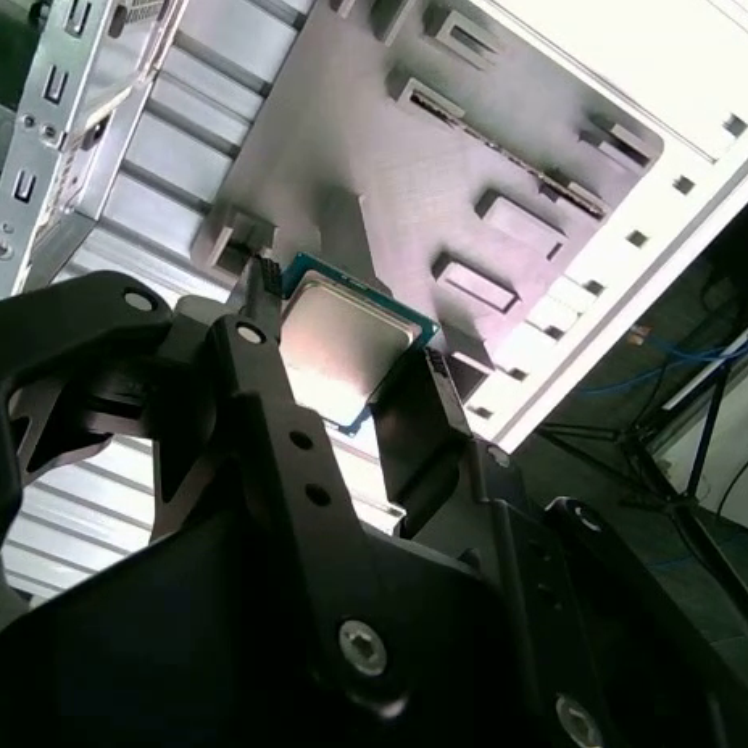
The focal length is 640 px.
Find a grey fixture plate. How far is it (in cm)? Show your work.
Pixel: (331, 129)
Edge pixels: (268, 98), (575, 256)
Size in the image = √((575 - 268)² + (256 - 98)²) = 345 px
True size ≈ 21.4 cm
Depth = focal length × true size / size in the image = 640 × 21.4 / 345 = 39.7 cm
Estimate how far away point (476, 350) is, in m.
0.423
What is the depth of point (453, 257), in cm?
40.9
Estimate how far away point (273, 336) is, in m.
0.116
